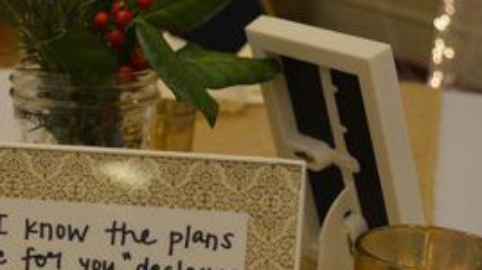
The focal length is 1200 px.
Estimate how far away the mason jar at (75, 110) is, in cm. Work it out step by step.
Opposite edges: (10, 101), (155, 114)
True size ~ 9.9 cm
Apparent size = sqrt((155 - 10)**2 + (114 - 101)**2) = 146 px
Depth = focal length * true size / apparent size = 1200 * 9.9 / 146 = 81.4 cm
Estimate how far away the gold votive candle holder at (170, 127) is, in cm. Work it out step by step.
Opposite edges: (171, 97), (171, 151)
True size ~ 4.9 cm
Apparent size = 151 - 97 = 54 px
Depth = focal length * true size / apparent size = 1200 * 4.9 / 54 = 108.9 cm
